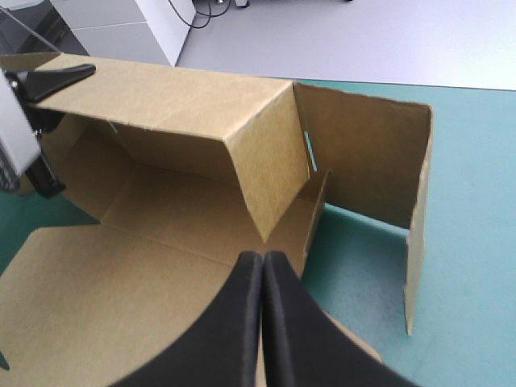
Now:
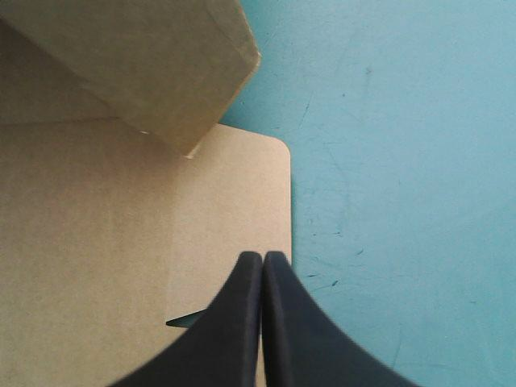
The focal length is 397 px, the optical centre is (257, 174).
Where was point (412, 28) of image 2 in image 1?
[493, 353]
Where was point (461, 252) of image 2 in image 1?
out of view
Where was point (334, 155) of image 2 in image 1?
out of view
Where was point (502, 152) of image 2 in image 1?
out of view
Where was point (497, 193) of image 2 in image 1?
out of view
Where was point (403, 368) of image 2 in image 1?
out of view
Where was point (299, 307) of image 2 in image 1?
on the gripper
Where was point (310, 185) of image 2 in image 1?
out of view
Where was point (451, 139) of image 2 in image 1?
out of view
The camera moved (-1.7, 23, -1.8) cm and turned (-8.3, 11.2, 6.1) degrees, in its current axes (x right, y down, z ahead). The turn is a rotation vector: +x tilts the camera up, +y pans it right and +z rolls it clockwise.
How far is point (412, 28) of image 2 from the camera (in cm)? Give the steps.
Match in image 1: (493, 353)
Lens distortion: small
Corrected for the turn = (493, 353) rotated by (8.3, -11.2, -6.1) degrees = (402, 257)
Shift in y = 257 - 28 = 229 px
Pixels from centre = 257 - 174 = 83 px
Depth = (focal length · move down - pixels from centre · move ahead) / shift = (397 · 23 - 83 · (-1.8)) / 229 = (9131 - (-149.4)) / 229 = 9280.4 / 229 = 40.5 cm
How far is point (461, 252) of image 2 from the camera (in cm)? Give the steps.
Match in image 1: out of view, so can't triangulate
Depth by eye ≈ 31.7 cm
